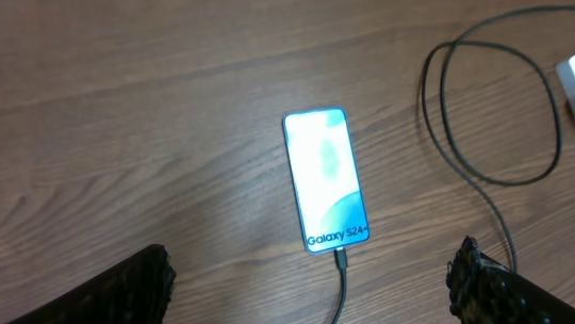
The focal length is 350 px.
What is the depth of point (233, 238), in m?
0.37
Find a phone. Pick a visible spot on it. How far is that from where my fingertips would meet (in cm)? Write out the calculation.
Where the fingertips would meet: pixel (313, 264), depth ≈ 9.5 cm
Phone: pixel (329, 196), depth ≈ 39.3 cm
Ahead = object depth - fingertip depth = 39.3 - 9.5 = 29.8 cm
Right of the fingertips ≈ 1.5 cm
Down from the fingertips ≈ 2.8 cm
Distance = √(ahead² + right² + down²) = √(29.8² + 1.5² + 2.8²) = 30.0 cm
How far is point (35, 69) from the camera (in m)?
0.35
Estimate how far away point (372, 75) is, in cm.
44.2
